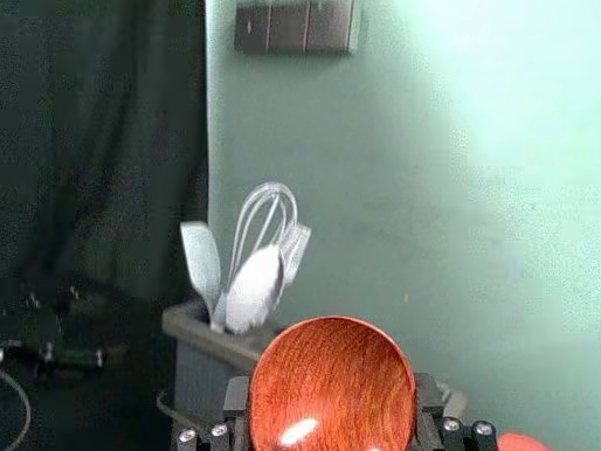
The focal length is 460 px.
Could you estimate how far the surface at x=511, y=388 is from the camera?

78.2 cm

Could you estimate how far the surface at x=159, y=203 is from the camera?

97.7 cm

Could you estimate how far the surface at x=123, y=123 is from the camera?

91.4 cm

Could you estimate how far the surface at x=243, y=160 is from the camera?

101.4 cm

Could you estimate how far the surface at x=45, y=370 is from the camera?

40.6 cm

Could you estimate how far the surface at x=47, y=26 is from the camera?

76.8 cm

